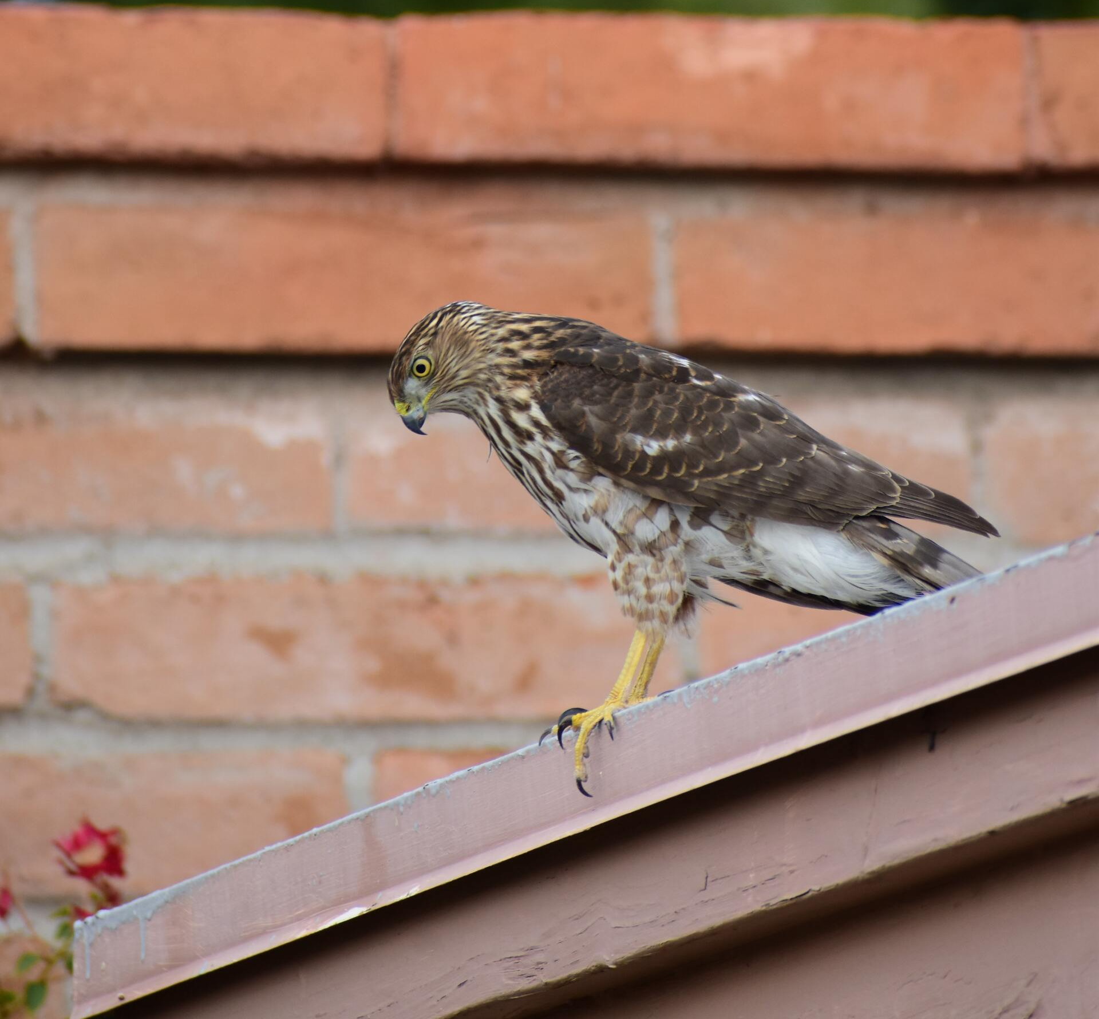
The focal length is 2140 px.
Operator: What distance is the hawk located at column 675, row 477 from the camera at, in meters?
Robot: 0.924m
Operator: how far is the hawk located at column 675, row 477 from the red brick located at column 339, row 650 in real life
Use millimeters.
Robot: 257mm
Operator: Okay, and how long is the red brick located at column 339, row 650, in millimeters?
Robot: 317mm
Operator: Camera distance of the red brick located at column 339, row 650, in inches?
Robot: 43.4in
